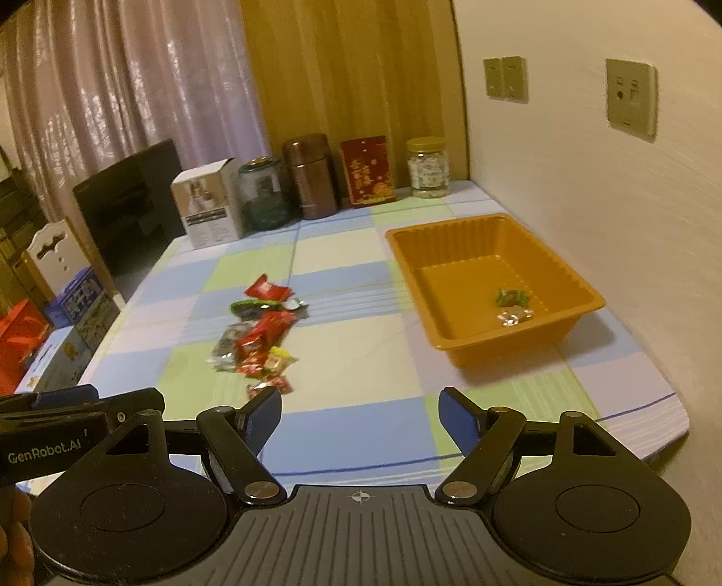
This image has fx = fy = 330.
The depth offset of pixel x=413, y=203 relative to the orange plastic tray at x=456, y=239 is 0.23 metres.
In this image, the depth of pixel x=179, y=85 is roughly 1.22 metres.
In camera coordinates, pixel x=578, y=404 has a depth of 0.29 metres.
Pixel x=628, y=444 is at a depth of 0.24 metres.
In this image, the depth of pixel x=500, y=121 is roughly 0.58 metres.
The front-to-back separation from pixel x=215, y=185 back to pixel x=89, y=326 is 0.15 metres.
The distance of pixel x=413, y=203 from the orange plastic tray at x=456, y=239 is about 0.27 metres.
